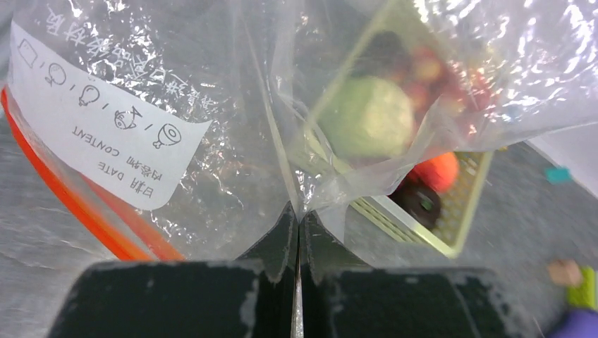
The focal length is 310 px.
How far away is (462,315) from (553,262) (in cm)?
65.7

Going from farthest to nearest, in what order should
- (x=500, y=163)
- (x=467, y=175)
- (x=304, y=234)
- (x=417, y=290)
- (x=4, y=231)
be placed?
1. (x=500, y=163)
2. (x=467, y=175)
3. (x=4, y=231)
4. (x=304, y=234)
5. (x=417, y=290)

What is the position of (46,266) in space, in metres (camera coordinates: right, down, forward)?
(-0.202, 0.076, 0.238)

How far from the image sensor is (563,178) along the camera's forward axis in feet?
1.830

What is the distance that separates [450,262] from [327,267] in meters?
0.412

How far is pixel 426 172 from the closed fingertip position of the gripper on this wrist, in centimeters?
25.4

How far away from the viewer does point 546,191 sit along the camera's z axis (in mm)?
554

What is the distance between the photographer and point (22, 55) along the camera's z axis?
152 millimetres

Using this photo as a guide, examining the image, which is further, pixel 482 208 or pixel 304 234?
pixel 482 208

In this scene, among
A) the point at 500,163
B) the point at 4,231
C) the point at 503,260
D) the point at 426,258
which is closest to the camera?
the point at 4,231

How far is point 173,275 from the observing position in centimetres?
3.3

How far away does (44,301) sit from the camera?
23.3 cm

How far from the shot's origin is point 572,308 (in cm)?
50.5

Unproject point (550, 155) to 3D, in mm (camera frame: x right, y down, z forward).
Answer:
(478, -29, 584)

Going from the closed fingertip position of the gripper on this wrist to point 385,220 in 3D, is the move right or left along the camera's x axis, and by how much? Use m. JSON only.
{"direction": "right", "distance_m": 0.095}

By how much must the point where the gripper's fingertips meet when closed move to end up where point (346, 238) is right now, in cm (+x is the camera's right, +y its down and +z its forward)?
(5.2, 6.2, 20.8)

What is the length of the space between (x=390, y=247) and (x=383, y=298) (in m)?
0.373

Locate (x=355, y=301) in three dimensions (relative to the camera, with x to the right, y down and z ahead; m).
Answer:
(0.005, 0.014, 0.031)

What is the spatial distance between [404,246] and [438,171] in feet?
0.353

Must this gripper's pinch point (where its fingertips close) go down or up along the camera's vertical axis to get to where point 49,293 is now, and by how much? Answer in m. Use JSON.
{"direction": "down", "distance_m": 0.078}

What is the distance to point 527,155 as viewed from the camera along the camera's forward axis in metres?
0.550

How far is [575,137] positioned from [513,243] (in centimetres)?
24.2

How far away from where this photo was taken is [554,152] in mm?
583

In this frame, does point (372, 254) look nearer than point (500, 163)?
Yes

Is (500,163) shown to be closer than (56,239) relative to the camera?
No

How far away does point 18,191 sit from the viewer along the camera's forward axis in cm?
24.0

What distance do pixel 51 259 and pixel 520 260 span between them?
603 mm
